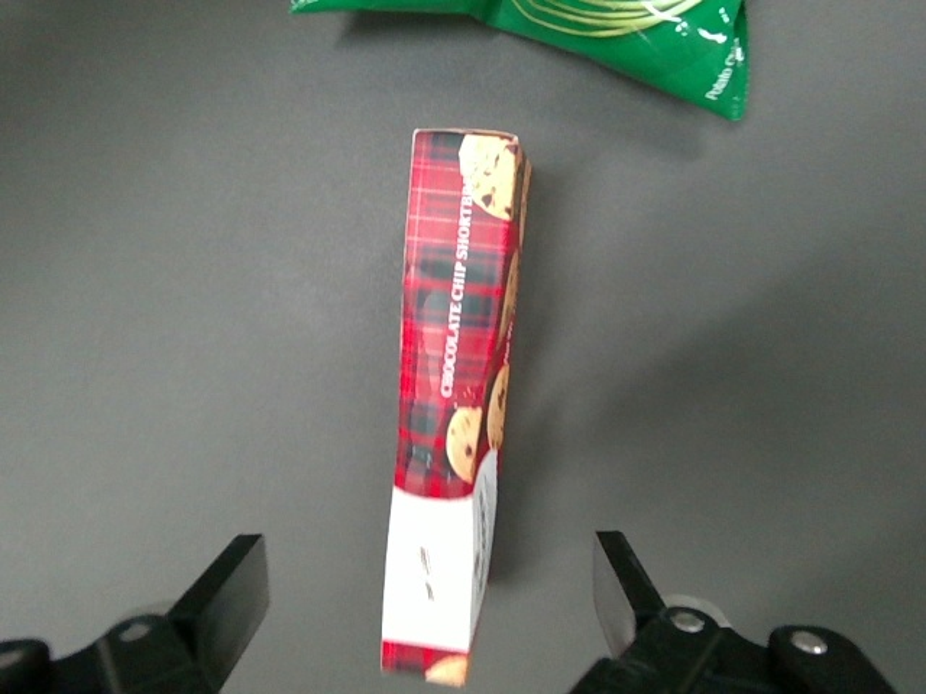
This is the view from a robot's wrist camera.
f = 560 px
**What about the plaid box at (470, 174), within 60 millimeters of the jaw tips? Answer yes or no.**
No.

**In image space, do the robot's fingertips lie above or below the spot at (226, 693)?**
Above.

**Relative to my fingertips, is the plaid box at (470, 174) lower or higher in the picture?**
Higher.

